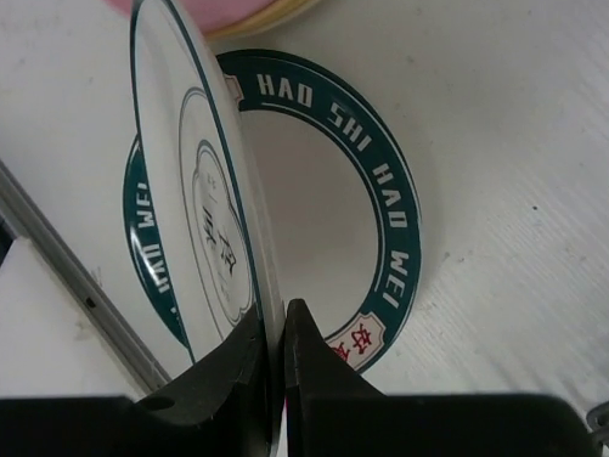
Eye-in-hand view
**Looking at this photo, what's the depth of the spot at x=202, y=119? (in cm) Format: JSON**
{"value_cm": 16.5}

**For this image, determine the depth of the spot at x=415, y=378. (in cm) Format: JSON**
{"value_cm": 25.3}

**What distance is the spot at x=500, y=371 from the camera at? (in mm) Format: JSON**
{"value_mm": 232}

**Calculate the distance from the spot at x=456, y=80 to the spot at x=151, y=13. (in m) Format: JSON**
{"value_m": 0.127}

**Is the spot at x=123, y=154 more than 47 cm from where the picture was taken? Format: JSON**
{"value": false}

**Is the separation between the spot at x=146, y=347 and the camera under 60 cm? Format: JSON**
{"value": true}

